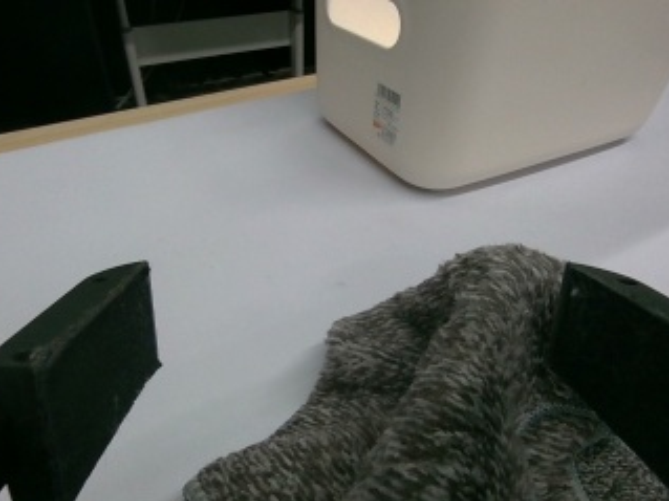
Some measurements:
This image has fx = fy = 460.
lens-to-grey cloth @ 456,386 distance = 0.11 m
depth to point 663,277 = 0.26 m
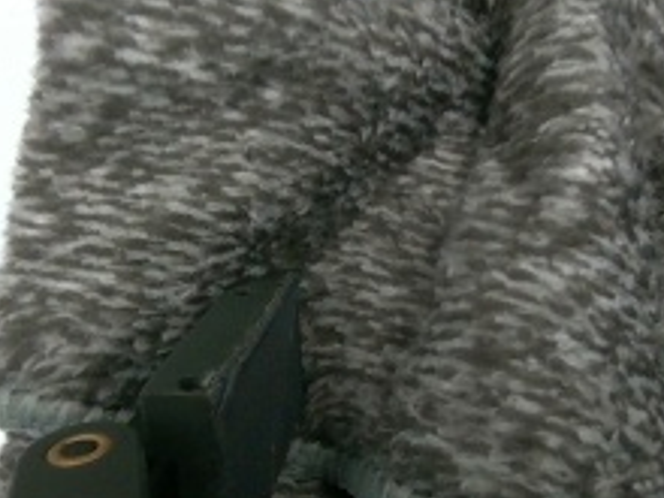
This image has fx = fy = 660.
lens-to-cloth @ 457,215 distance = 0.10 m
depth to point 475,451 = 0.09 m
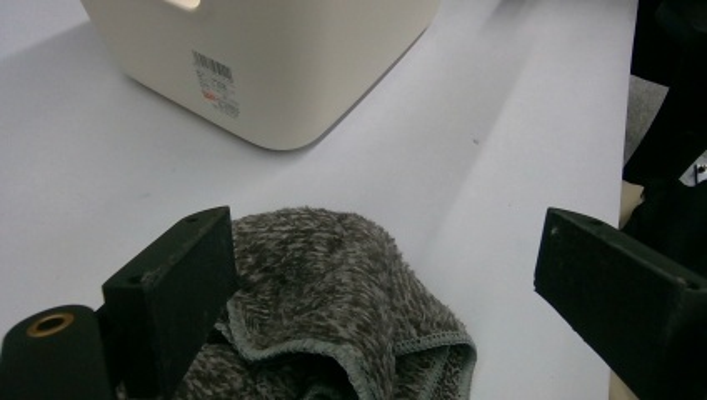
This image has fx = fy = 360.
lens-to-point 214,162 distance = 0.22 m
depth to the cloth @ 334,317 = 0.11 m
